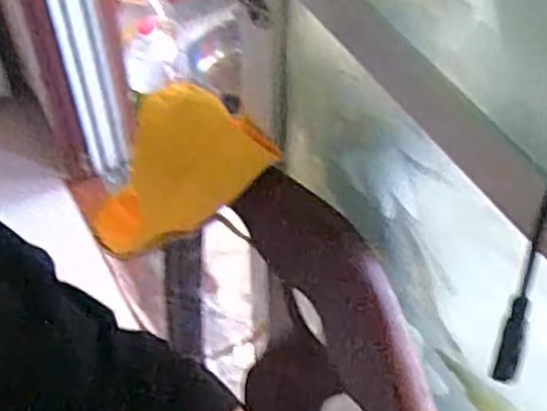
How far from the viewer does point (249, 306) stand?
81.4 centimetres

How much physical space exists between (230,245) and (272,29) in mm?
235

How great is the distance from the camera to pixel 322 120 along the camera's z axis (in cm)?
60.2

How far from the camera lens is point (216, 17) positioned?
1.790 m

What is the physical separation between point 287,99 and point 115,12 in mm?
1103

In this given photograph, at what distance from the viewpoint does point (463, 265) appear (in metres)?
0.504

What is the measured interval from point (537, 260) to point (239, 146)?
35.1cm

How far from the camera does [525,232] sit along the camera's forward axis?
15.87 inches

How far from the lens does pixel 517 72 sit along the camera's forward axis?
37.4 centimetres

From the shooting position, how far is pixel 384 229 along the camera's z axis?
23.79 inches

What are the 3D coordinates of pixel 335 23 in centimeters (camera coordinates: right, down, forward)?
(4.3, -12.7, 52.5)

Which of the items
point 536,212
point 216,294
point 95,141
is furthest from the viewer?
point 95,141

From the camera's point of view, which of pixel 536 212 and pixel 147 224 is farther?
pixel 147 224

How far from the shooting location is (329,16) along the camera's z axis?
527 mm

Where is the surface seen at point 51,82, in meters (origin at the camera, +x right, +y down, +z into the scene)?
(-0.486, -0.268, 1.665)

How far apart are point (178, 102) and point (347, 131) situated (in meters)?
0.198

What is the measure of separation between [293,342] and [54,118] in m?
1.031

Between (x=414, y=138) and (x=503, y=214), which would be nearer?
(x=503, y=214)

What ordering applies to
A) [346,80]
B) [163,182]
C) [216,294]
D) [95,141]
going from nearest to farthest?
[346,80]
[163,182]
[216,294]
[95,141]

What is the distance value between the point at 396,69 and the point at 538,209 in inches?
5.45

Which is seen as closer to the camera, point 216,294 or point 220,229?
point 220,229

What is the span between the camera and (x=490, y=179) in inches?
16.45

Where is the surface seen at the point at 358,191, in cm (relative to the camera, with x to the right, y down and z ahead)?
(6.9, -1.1, 60.6)
